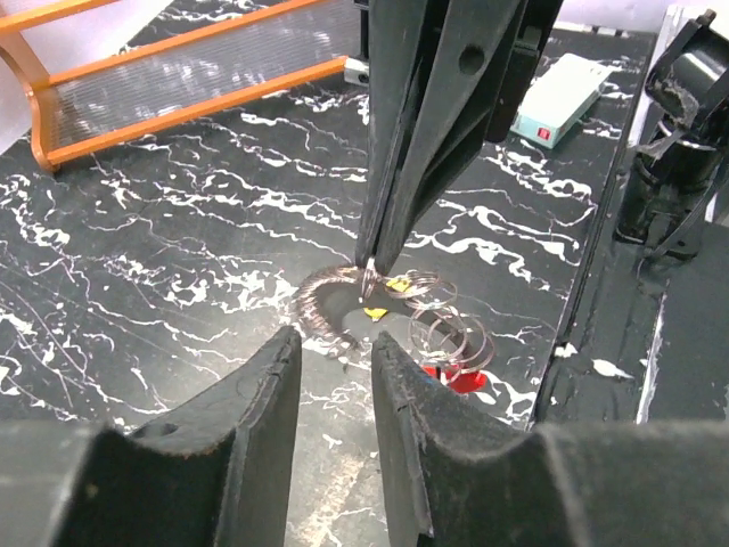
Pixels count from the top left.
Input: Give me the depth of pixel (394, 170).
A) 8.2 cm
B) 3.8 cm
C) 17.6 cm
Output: C)
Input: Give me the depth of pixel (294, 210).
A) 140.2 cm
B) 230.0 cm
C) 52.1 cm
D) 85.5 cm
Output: C)
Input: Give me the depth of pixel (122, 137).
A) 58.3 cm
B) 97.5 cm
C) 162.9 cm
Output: A)
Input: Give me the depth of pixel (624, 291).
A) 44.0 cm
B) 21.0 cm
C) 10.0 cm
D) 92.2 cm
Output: A)
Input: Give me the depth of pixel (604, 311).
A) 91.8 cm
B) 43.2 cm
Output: B)
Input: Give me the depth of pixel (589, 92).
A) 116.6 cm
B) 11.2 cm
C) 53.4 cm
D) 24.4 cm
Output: C)
